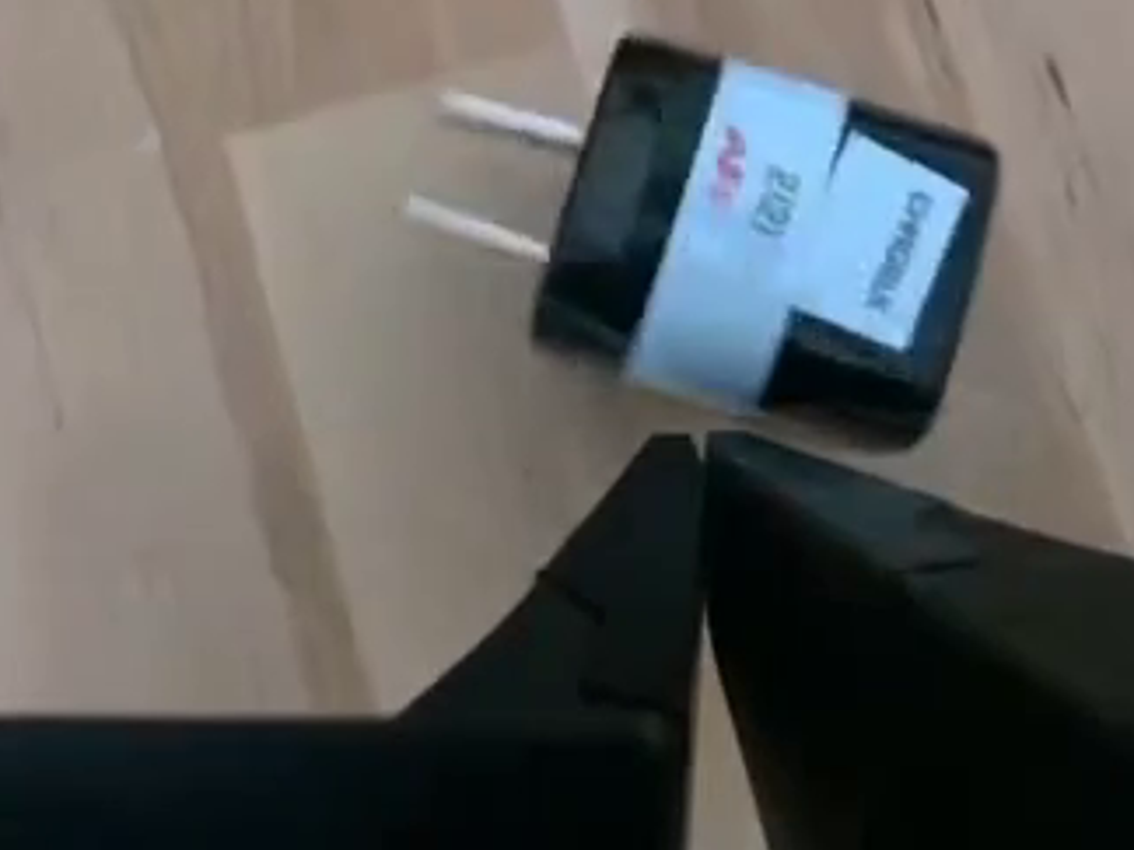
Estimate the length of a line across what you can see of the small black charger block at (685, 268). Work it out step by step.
Real span ≈ 3.1 cm
Endpoints: (651, 388), (745, 65)
Span in pixels = √((745 − 651)² + (388 − 65)²) = 336 px
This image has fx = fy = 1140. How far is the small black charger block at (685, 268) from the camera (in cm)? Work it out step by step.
Distance from the camera = focal length × real span / span in pixels = 1140 × 3.1 / 336 = 10.5 cm
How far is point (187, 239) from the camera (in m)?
0.137
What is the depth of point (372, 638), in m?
0.131
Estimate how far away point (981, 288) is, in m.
0.134
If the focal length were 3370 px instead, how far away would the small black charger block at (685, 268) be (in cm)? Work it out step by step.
Distance from the camera = focal length × real span / span in pixels = 3370 × 3.1 / 336 = 31.1 cm
